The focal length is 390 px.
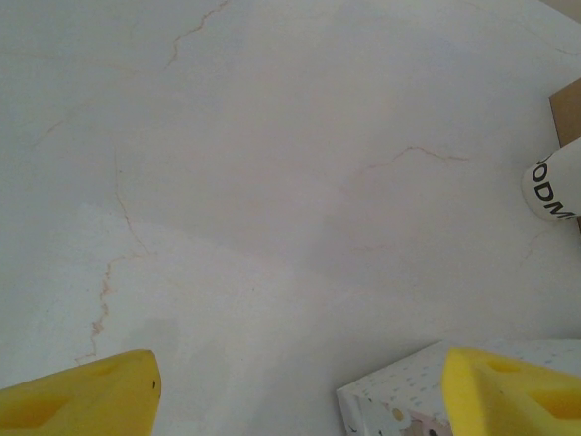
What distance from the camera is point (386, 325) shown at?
0.30 m

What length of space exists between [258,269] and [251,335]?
0.154ft

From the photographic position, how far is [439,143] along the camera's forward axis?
1.233 ft

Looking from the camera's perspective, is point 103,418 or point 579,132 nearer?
point 103,418

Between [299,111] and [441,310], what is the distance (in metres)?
0.21

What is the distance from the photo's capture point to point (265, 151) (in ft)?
1.03

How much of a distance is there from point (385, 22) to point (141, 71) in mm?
250

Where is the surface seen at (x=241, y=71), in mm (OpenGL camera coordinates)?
(-41, 122, -327)

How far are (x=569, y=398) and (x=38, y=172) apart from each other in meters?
0.29

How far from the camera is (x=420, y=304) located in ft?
1.05

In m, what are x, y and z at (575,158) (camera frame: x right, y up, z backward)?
(0.253, 0.053, -0.340)

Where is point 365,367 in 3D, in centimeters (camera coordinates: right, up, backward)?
(5.6, -11.2, -28.9)

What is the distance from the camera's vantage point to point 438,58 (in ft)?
1.34

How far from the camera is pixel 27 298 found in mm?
234

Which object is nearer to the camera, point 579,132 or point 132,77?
point 132,77

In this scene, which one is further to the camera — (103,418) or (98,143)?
(98,143)

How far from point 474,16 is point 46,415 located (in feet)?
1.74

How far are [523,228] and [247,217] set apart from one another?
0.28 metres

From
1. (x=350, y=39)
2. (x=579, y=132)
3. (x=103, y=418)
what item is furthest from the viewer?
(x=579, y=132)

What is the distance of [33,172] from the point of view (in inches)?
10.01

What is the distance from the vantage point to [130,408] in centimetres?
8.0

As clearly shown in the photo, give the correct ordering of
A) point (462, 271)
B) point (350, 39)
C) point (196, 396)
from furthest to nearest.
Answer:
point (350, 39) → point (462, 271) → point (196, 396)

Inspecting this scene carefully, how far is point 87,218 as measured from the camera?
257mm
